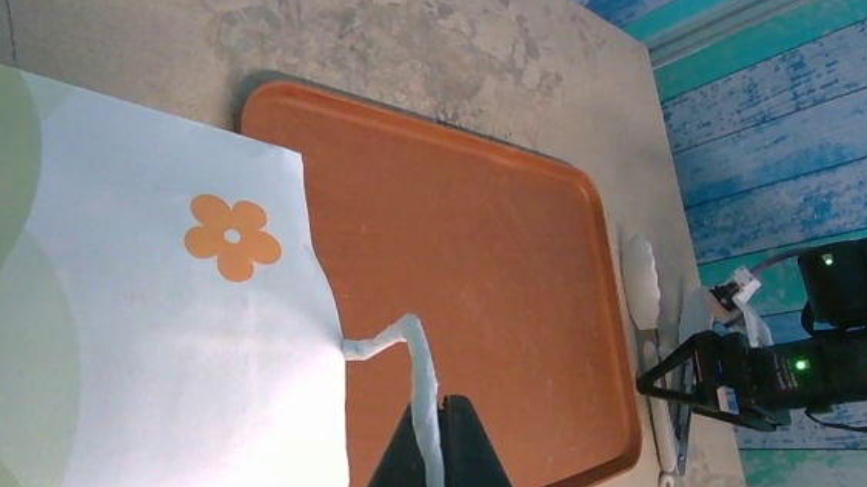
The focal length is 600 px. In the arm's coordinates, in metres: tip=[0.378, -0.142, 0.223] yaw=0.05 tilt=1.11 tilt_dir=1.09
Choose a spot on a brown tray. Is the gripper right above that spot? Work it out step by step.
Brown tray: pixel (464, 230)
Where the gripper would land: (55, 460)
Error right in the picture ≈ 0.231 m
Error up in the picture ≈ 0.162 m
Picture right, in the arm's axes = (cos(yaw), sin(yaw)) = (cos(0.05), sin(0.05)) = (0.999, 0.050)
Picture up, in the arm's axes = (-sin(yaw), cos(yaw)) = (-0.050, 0.999)
Move = error right × picture right + error up × picture up = 0.231 × (0.999, 0.050) + 0.162 × (-0.050, 0.999) = (0.223, 0.173) m
New position = tip + move = (0.378, -0.142) + (0.223, 0.173) = (0.601, 0.031) m
Length of the move = √(0.223² + 0.173²) = 0.282 m
Lined up (within 0.02 m)? 0.282 ≥ 0.02, so no
